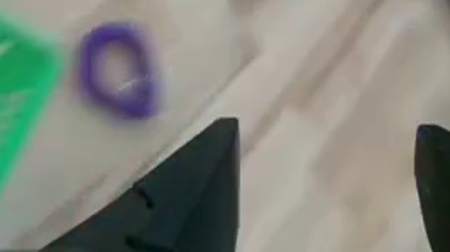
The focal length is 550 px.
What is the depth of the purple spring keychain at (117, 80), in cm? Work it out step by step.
True size ≈ 5.1 cm
Opposite edges: (103, 26), (128, 118)
Size in pixels = sqrt((128 - 103)^2 + (118 - 26)^2) = 95 px
Distance = focal length * true size / size in pixels = 550 * 5.1 / 95 = 29.5 cm
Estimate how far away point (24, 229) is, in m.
0.251
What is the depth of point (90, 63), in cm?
28.7
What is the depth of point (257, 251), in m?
0.344
